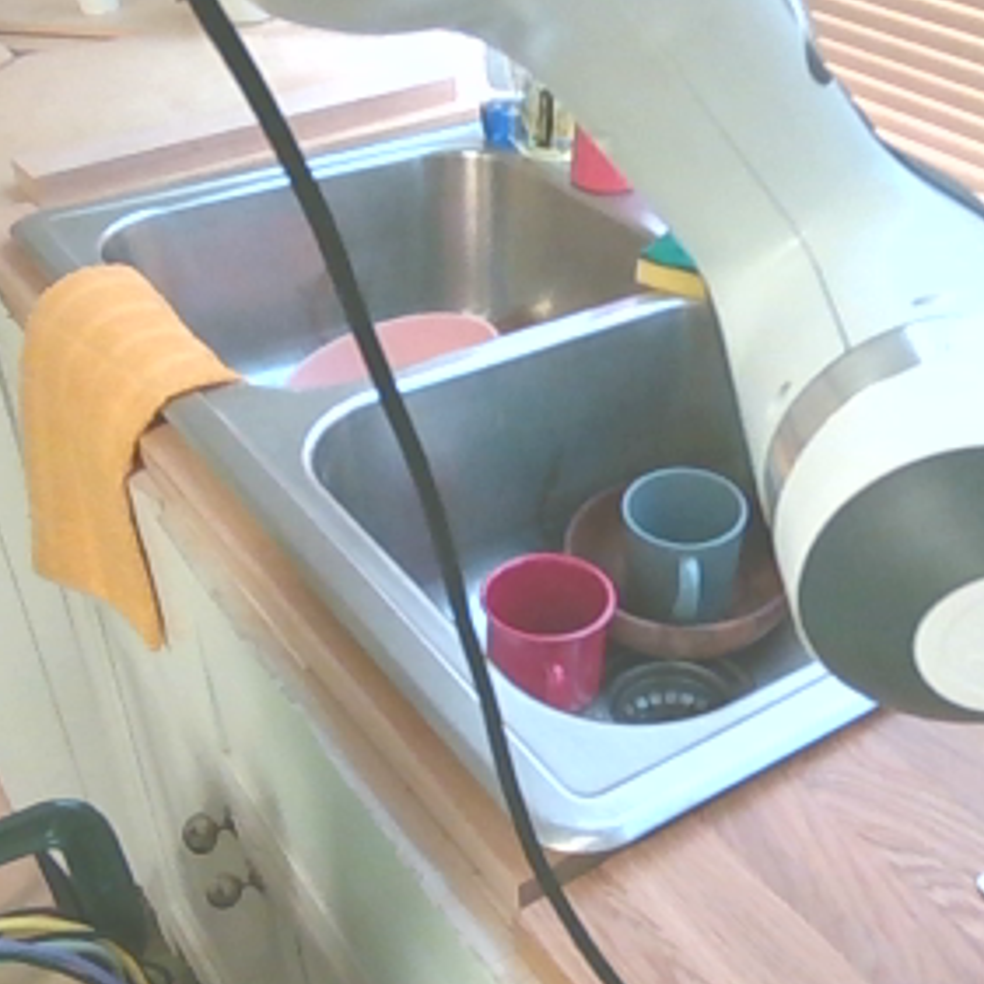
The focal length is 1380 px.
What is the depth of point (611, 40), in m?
0.344
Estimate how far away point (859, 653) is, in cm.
33.2
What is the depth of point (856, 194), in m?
0.392
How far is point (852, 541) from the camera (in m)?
0.319
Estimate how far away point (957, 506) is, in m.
0.307
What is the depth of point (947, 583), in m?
0.309
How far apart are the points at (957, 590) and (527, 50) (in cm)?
16.6
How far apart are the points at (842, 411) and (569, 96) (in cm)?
11.1
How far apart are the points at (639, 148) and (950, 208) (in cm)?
9.6
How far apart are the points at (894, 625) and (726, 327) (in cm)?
13.1
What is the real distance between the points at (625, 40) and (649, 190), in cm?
4.9
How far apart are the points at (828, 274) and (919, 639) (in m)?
0.116
